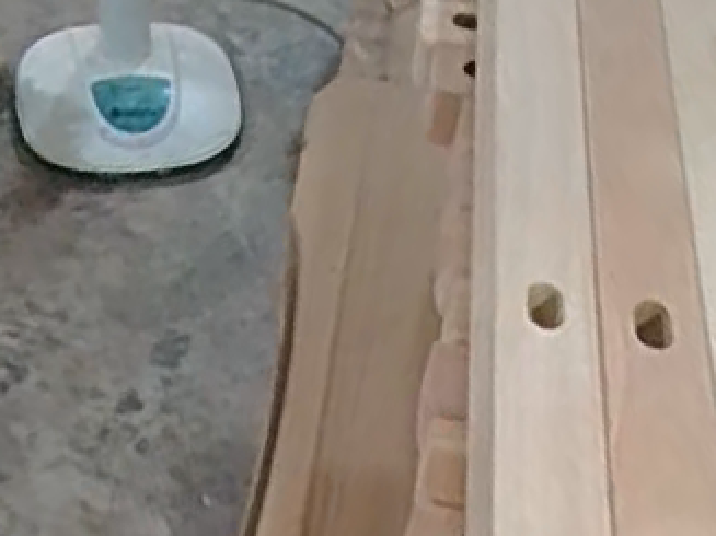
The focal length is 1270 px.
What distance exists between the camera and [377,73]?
2.648 feet

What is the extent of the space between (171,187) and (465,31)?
48.06 inches

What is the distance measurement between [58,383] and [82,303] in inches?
5.25

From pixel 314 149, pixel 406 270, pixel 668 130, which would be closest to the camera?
pixel 668 130

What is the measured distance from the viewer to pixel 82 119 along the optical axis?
5.789ft

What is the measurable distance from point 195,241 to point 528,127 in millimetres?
1239

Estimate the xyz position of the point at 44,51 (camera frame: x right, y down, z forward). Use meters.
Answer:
(-0.458, -0.318, 1.810)

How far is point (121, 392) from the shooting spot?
1.55 meters

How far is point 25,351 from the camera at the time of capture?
157.9 cm

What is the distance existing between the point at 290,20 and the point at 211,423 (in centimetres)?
67.7

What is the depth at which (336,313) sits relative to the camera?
66.2 centimetres

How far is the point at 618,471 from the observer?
14.94 inches

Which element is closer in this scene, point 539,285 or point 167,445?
point 539,285

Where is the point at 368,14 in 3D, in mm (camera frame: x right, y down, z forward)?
(7, -167, 834)

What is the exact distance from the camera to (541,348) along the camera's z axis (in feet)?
1.34

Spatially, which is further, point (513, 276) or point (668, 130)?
point (668, 130)

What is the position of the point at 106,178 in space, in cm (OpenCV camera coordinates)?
(-36.2, -12.9, 179.3)

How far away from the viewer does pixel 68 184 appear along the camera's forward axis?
1785mm

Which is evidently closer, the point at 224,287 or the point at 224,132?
the point at 224,287

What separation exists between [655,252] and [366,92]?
36.4 cm

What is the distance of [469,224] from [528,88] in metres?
0.06

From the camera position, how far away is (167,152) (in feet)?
5.91

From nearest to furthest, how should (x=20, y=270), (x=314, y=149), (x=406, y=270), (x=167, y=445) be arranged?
(x=406, y=270), (x=314, y=149), (x=167, y=445), (x=20, y=270)
